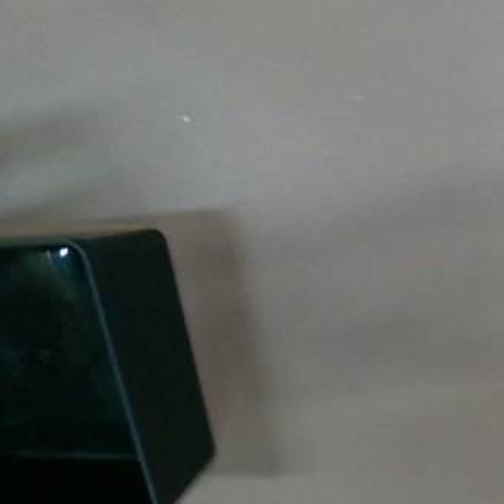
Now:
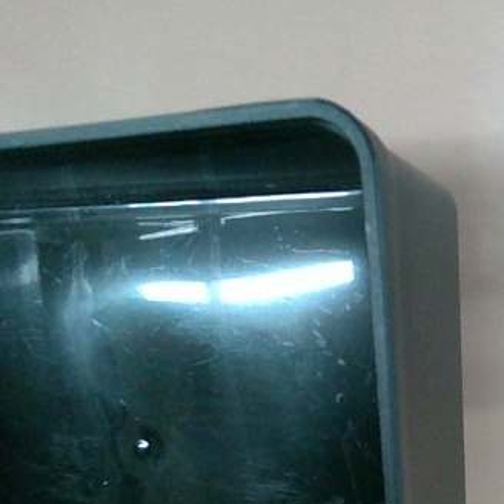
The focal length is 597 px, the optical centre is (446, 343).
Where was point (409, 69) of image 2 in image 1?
out of view
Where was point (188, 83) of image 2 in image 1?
out of view
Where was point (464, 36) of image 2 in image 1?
out of view
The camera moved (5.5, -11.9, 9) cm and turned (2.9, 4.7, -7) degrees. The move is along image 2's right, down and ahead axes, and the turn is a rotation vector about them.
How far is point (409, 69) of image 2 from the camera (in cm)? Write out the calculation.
In image 1: out of view, so can't triangulate
Estimated depth ≈ 29.7 cm
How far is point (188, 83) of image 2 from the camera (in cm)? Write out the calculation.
In image 1: out of view, so can't triangulate
Estimated depth ≈ 31.6 cm
